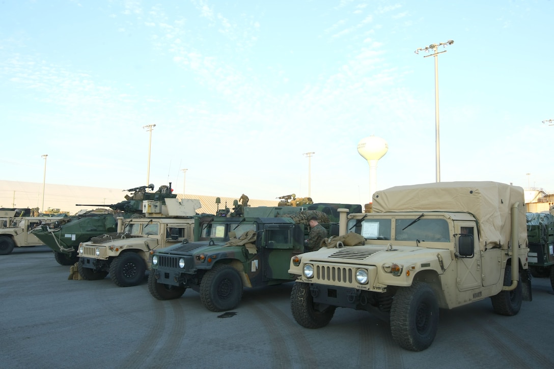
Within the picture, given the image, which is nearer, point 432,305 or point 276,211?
point 432,305

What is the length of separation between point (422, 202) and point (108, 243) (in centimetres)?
767

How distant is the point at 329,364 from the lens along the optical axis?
480 cm

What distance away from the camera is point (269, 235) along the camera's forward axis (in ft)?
27.7

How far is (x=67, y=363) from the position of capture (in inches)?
192

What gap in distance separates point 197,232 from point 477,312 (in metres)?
5.69

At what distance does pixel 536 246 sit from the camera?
9.12 meters

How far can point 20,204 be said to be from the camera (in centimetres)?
5959

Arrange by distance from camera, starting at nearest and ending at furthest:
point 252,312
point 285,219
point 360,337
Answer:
point 360,337
point 252,312
point 285,219

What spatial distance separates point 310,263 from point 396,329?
1.34 meters

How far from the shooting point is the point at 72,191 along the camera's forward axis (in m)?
68.5

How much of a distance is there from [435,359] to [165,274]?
4.88m

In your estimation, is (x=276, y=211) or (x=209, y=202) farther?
(x=209, y=202)

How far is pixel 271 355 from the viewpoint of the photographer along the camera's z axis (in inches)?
202

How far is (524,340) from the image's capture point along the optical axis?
19.0 ft

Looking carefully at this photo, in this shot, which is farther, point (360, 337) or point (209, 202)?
point (209, 202)

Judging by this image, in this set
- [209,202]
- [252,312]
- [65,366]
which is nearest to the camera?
[65,366]

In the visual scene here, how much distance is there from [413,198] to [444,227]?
51.5 inches

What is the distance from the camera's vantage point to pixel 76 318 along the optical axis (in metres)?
7.12

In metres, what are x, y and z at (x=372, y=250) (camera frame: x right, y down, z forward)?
(1.29, 0.90, 5.84)

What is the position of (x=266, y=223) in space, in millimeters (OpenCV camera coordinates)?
(-205, 761, 8484)

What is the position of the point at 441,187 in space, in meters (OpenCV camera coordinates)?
(2.70, 0.04, 7.06)

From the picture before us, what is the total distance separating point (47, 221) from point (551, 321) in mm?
19528
